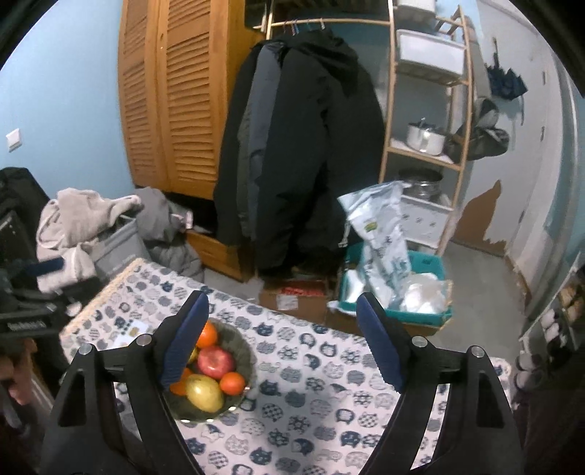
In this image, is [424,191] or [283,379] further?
[424,191]

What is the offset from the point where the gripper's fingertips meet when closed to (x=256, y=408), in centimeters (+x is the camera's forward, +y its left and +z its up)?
(18.7, 4.8, -27.2)

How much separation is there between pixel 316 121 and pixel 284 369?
59.7 centimetres

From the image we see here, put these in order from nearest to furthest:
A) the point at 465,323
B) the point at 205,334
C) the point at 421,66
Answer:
the point at 205,334
the point at 421,66
the point at 465,323

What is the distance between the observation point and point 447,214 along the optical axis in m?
0.624

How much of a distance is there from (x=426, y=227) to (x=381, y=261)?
0.910 ft

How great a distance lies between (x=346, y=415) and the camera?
0.316 m

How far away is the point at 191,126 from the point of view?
736mm

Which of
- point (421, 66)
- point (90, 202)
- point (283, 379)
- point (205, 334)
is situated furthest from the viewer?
point (90, 202)

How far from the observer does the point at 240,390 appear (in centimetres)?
32.1

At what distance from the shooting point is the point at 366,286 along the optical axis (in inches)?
25.39

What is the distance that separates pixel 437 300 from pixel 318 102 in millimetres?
654

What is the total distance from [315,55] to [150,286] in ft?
2.700

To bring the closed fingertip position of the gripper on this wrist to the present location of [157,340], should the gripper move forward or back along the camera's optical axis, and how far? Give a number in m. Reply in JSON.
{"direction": "back", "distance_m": 0.058}

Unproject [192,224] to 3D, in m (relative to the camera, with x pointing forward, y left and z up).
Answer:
(1.104, 0.467, 0.062)

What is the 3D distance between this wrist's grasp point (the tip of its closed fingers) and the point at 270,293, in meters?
0.727

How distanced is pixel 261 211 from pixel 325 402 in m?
0.513

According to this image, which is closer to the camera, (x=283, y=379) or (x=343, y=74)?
(x=283, y=379)

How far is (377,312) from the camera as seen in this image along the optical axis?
0.308 feet

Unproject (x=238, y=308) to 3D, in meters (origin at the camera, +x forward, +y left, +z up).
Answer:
(0.522, 0.108, -0.174)

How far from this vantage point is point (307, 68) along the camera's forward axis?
19.23 inches

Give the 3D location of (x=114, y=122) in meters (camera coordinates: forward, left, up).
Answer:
(0.870, 0.926, 0.627)

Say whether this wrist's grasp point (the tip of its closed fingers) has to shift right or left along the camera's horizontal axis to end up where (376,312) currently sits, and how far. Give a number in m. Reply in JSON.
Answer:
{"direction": "right", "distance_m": 0.042}

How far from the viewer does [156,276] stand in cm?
59.7

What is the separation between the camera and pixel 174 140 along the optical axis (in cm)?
80.7

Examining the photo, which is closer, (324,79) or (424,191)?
(324,79)

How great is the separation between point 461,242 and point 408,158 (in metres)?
1.054
